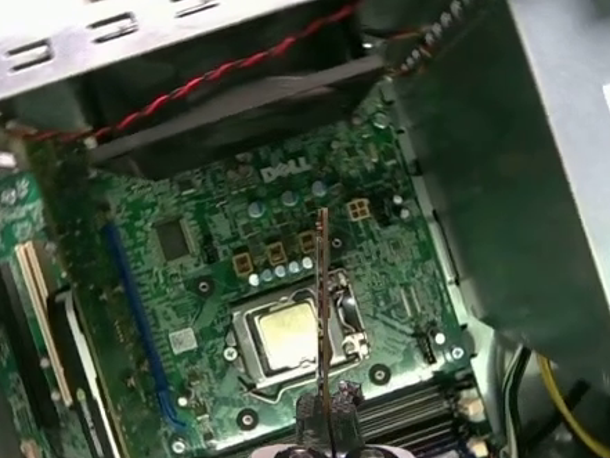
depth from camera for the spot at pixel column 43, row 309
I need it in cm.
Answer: 27.8 centimeters
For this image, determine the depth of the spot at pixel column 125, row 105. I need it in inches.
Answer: 6.0 inches
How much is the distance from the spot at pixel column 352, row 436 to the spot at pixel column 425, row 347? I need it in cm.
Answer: 17.5 centimeters
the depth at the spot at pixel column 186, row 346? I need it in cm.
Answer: 29.6 centimeters
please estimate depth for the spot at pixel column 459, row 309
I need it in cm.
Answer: 31.2 centimeters
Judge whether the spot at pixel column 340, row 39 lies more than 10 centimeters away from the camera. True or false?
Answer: True
